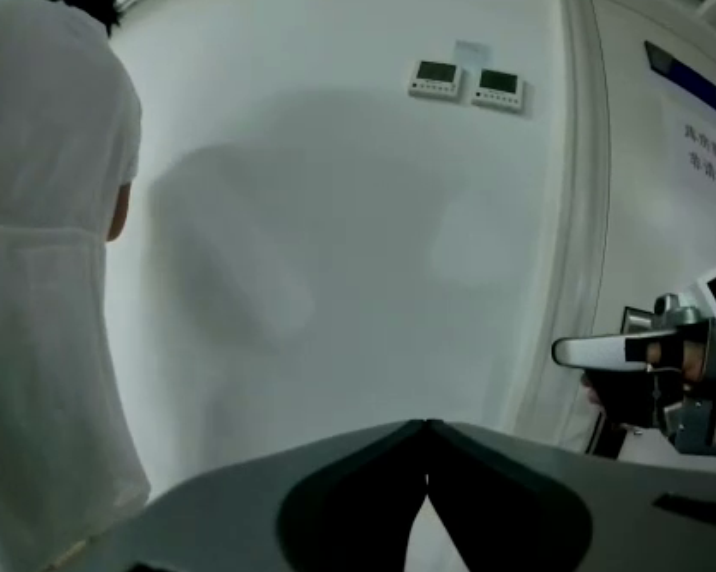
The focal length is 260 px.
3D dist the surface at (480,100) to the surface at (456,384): 0.480 m.
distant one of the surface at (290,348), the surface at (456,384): The surface at (290,348).
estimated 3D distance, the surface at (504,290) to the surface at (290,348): 0.360 m.
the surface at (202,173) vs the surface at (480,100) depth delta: 0.159 m.
